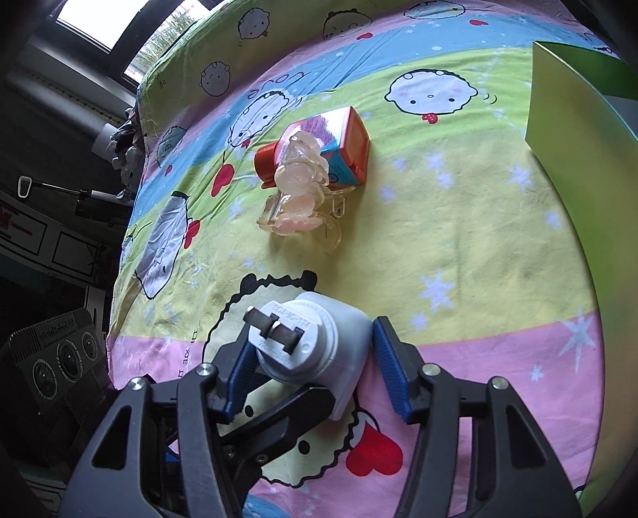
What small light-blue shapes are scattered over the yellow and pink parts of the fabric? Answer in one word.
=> Stars
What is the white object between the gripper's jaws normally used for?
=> It is normally used to plug into a power outlet to supply electricity.
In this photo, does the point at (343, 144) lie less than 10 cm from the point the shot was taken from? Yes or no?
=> no
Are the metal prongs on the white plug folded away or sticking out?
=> The prongs are sticking out.
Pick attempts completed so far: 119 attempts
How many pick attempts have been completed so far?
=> 119 attempts
